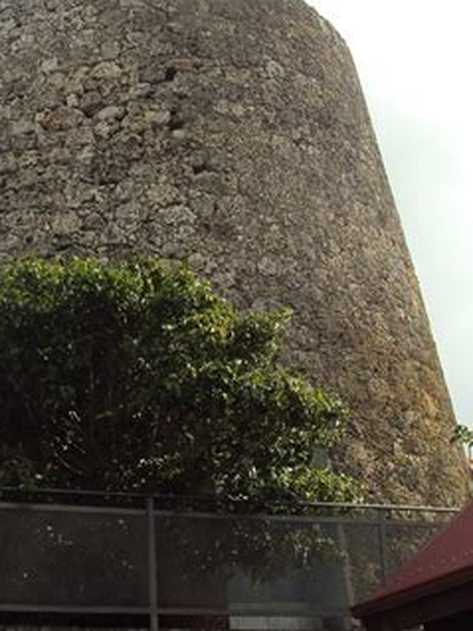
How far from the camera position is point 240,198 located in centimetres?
1500

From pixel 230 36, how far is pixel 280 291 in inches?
136

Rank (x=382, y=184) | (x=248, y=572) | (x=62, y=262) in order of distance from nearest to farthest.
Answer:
(x=248, y=572)
(x=62, y=262)
(x=382, y=184)

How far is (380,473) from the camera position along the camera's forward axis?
47.4 ft

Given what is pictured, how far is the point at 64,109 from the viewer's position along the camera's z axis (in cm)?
1526

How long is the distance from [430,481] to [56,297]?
588 centimetres

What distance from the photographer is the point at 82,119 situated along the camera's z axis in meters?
15.2

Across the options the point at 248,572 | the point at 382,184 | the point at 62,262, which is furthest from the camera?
the point at 382,184

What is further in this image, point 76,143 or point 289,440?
point 76,143

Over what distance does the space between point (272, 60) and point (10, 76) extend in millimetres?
3135

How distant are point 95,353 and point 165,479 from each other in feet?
3.92

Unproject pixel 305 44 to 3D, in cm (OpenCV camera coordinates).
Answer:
(86, -338, 1685)

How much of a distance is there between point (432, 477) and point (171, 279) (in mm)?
5177

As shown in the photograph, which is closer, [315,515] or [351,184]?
[315,515]

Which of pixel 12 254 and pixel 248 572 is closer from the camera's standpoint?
pixel 248 572

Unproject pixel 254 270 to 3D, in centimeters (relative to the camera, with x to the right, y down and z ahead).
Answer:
(19, -49, 1466)

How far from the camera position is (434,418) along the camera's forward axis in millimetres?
15731

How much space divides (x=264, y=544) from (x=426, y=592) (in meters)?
1.69

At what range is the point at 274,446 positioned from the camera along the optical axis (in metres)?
11.0

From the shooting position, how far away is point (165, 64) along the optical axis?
1560 cm

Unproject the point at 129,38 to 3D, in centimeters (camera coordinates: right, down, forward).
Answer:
(-125, -325, 1575)

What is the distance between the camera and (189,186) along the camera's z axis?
585 inches

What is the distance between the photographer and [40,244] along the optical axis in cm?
1442
